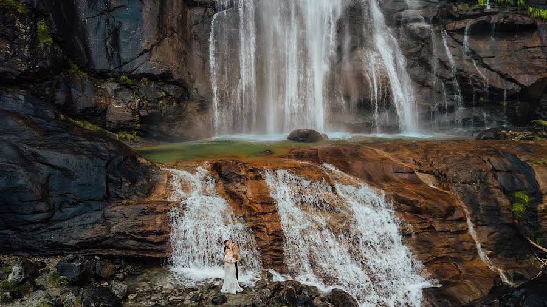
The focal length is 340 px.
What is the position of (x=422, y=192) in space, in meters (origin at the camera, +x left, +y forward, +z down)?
(-4.61, 10.45, 1.20)

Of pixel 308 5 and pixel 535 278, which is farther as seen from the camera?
pixel 308 5

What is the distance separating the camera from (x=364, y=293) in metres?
8.20

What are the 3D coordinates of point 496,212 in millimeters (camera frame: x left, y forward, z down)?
(-6709, 10125, 1762)

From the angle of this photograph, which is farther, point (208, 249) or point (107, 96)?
point (107, 96)

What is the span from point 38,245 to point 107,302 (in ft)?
8.94

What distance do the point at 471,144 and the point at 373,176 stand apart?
538 centimetres

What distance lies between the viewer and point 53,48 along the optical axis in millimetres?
14469

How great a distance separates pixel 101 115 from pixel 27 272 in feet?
32.6

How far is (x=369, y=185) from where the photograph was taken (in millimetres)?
10625

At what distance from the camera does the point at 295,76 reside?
21.0 meters

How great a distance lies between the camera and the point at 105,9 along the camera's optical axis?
16.4 meters

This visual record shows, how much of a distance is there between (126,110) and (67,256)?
967 cm

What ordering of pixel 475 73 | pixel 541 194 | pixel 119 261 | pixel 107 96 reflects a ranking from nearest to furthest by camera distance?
pixel 119 261
pixel 541 194
pixel 107 96
pixel 475 73

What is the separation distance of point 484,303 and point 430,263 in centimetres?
152

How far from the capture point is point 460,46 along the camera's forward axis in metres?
20.8

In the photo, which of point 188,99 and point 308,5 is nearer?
point 188,99

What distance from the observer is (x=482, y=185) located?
10570 mm

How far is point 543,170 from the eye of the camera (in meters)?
10.7

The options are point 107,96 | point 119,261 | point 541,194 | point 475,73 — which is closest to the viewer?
point 119,261

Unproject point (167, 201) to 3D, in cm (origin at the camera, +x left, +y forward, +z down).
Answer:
(289, 920, 132)

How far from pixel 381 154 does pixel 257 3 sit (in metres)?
13.5

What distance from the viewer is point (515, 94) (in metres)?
18.9
